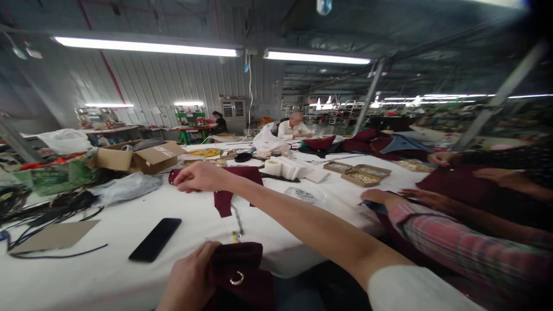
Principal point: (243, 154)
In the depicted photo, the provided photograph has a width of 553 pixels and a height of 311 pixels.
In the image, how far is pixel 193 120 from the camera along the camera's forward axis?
4038 mm

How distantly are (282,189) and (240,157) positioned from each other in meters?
0.569

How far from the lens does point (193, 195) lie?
2.252 ft

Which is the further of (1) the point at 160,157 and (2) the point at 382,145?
(2) the point at 382,145

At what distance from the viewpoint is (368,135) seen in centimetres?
132.1

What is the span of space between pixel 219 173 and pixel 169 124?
223.80 inches

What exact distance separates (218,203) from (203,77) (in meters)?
4.748

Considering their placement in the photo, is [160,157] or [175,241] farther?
[160,157]

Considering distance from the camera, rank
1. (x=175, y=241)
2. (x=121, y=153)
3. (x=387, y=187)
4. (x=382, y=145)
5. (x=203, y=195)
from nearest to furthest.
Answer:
(x=175, y=241) < (x=203, y=195) < (x=387, y=187) < (x=121, y=153) < (x=382, y=145)

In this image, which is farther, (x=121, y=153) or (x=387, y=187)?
(x=121, y=153)

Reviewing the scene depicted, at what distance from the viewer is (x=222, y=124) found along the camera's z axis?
4.122 m

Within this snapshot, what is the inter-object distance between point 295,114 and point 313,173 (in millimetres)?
1430

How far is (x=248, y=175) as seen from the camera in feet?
2.264

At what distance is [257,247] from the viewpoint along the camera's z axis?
13.04 inches

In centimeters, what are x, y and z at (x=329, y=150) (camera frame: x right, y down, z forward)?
(85.1, -5.4, 133.2)

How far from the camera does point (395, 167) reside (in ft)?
3.058

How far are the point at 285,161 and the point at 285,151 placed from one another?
239 mm

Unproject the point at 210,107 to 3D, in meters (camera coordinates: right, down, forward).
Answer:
(-1.087, -2.050, 4.349)

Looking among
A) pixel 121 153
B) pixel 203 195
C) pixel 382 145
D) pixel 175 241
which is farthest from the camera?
pixel 382 145

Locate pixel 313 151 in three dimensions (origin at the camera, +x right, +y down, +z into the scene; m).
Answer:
(0.692, -0.048, 1.331)

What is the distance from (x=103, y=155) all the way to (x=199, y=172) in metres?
1.011

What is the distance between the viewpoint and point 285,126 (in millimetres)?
2116

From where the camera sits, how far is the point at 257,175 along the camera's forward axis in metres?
0.771
